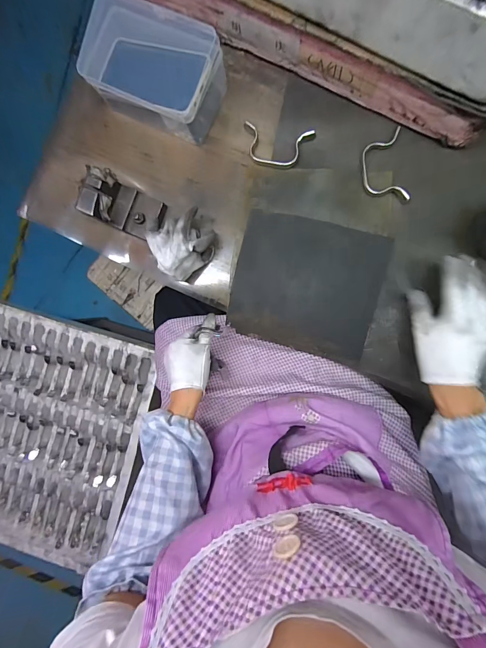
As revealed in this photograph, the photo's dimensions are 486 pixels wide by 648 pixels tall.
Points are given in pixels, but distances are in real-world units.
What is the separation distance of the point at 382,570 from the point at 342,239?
1.244ft

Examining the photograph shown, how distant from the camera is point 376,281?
0.46 meters

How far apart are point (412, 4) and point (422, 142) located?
0.18 meters

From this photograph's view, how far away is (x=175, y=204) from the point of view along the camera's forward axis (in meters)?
0.51

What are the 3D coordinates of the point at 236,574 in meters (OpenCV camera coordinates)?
(-0.005, 0.180, 0.232)

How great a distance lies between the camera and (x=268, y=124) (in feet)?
1.59

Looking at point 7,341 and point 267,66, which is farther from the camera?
point 7,341

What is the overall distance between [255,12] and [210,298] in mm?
373

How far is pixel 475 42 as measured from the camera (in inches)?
12.10

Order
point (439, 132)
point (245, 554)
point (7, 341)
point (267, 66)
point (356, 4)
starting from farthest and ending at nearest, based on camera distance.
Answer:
point (7, 341) > point (267, 66) > point (439, 132) > point (356, 4) > point (245, 554)

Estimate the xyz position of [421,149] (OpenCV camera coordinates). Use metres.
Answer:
(0.252, -0.246, 0.457)

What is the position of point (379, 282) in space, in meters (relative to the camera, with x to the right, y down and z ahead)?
(0.195, -0.059, 0.461)

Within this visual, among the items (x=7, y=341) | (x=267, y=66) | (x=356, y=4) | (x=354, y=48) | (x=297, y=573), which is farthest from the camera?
(x=7, y=341)

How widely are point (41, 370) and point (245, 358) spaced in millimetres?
578

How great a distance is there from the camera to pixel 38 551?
767 mm

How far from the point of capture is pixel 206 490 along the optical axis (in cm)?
44.4

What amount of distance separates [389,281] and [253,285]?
0.19 metres

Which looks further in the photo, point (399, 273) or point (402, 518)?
point (399, 273)

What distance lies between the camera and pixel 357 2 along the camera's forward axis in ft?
1.10

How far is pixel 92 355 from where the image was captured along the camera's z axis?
769 millimetres

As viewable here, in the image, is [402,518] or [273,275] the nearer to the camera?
[402,518]

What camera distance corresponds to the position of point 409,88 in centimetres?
39.2

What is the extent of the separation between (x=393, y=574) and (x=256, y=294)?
0.35 metres
